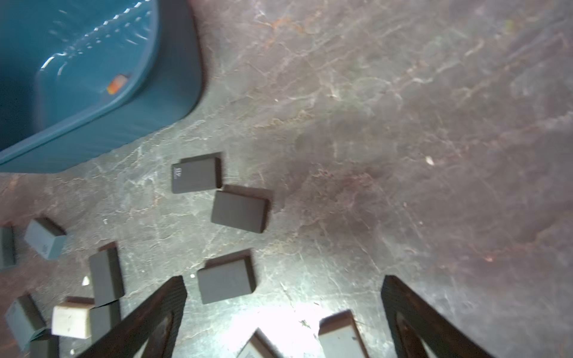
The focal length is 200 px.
> Looking at this photo, is the spot at pixel (129, 48) or the spot at pixel (457, 230) farther from where the picture was taken?
For the spot at pixel (129, 48) versus the spot at pixel (457, 230), the deeper object is the spot at pixel (129, 48).
> What's the distance from my viewpoint to the spot at pixel (95, 281)? I need it in inches.
The camera sees the spot at pixel (95, 281) at a depth of 7.4 inches.
> Quick one: depth of the spot at pixel (200, 196)? I need it in inches.
Relative to the camera, the spot at pixel (200, 196) sits at a depth of 7.1 inches.
> How far back from the lens is the spot at pixel (77, 340)? I need it in inches.
The z-distance from the camera to the spot at pixel (77, 340) is 7.8 inches.
